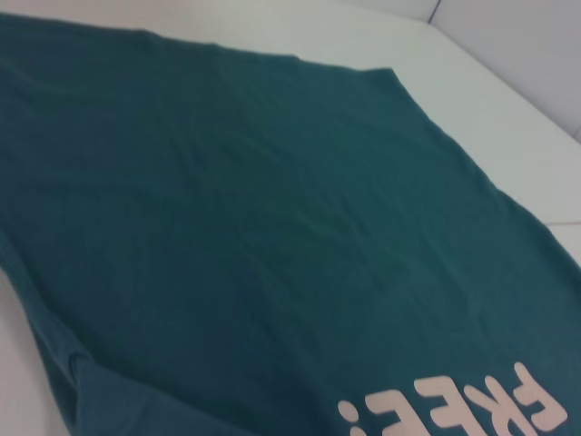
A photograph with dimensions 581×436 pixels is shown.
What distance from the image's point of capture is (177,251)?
14.43 inches

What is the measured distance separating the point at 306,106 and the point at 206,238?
275 mm

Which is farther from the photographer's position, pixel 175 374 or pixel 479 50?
pixel 479 50

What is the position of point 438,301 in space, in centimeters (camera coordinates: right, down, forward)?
(11.8, 6.1, 42.5)

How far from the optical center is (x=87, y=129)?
0.434 m

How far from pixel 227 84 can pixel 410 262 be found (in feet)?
0.901

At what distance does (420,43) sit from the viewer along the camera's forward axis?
3.238 ft

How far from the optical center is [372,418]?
12.49 inches

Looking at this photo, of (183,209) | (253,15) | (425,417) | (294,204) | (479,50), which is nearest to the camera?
(425,417)

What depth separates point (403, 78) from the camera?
811 mm

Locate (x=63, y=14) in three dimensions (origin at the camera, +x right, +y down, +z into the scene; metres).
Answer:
(-0.229, -0.214, 0.577)

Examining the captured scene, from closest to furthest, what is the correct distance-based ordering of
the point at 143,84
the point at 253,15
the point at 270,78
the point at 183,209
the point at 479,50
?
the point at 183,209 → the point at 143,84 → the point at 270,78 → the point at 253,15 → the point at 479,50

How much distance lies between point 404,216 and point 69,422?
0.338 metres

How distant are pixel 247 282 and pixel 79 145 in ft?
0.553

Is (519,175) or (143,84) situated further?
(519,175)

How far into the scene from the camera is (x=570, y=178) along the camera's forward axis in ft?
2.412

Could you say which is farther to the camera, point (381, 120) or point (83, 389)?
point (381, 120)

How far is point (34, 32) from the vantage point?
0.518 meters

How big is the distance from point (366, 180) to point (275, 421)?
293 millimetres

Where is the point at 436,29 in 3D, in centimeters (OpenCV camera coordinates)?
(29.8, -37.9, 109.9)

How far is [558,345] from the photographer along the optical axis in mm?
434

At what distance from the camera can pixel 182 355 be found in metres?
0.305

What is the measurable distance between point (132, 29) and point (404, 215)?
348 millimetres
